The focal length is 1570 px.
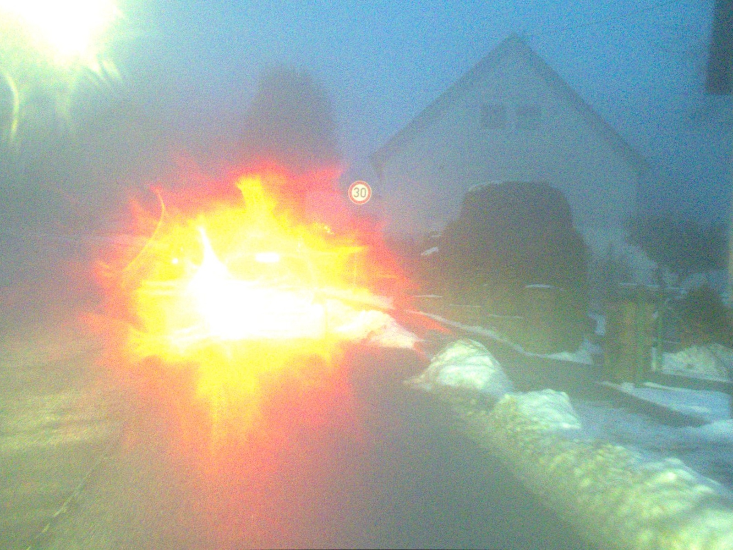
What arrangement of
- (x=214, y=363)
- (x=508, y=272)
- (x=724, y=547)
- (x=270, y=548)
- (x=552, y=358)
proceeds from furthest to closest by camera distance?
(x=508, y=272)
(x=552, y=358)
(x=214, y=363)
(x=270, y=548)
(x=724, y=547)

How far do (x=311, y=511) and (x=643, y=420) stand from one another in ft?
19.7

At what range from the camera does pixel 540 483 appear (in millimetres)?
10397

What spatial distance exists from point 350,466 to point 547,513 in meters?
2.03

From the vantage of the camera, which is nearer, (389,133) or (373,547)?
(373,547)

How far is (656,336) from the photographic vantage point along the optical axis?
1735 cm

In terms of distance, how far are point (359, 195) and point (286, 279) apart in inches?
778

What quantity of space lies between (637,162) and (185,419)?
143 feet

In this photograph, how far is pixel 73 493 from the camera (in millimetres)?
9673

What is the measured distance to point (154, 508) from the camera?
9163mm

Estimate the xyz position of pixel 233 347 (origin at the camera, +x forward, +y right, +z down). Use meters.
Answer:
(20.00, -1.69, 0.92)

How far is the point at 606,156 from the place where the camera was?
5583cm

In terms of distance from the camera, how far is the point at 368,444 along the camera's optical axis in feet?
41.0

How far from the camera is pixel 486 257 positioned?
1068 inches

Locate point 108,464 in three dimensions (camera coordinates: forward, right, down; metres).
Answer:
(10.78, -1.77, 1.29)

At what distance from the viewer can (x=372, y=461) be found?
11420 millimetres

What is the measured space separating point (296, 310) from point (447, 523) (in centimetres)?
1121

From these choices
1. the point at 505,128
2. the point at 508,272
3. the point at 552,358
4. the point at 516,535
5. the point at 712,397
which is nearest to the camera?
the point at 516,535

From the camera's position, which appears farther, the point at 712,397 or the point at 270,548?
the point at 712,397

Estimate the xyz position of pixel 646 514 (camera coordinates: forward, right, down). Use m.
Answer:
(8.14, 1.45, 1.23)

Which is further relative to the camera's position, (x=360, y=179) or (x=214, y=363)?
(x=360, y=179)

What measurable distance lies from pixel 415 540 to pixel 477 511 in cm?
120

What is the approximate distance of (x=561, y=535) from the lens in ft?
28.5
